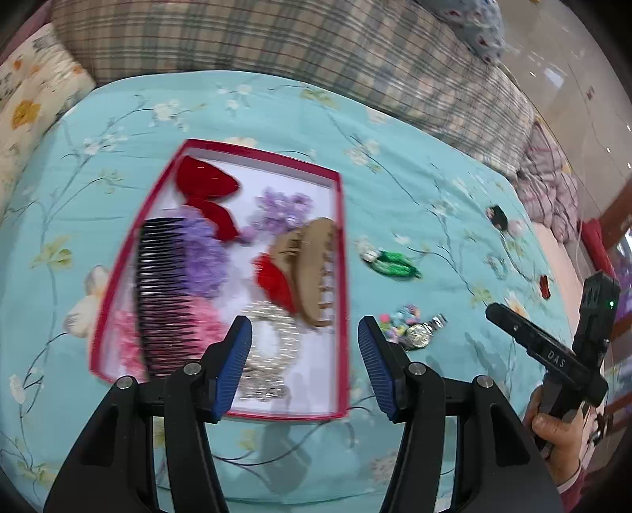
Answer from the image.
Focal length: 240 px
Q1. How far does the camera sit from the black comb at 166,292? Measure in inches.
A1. The camera is 6 in from the black comb at 166,292.

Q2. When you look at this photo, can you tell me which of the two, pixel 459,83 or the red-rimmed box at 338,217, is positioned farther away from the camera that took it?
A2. I think pixel 459,83.

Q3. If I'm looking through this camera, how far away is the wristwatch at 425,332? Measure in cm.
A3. 26 cm, roughly.

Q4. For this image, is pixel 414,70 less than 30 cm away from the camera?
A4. nope

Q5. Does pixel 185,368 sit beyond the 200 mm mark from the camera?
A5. nope

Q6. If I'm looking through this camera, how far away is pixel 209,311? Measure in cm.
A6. Approximately 18 cm.

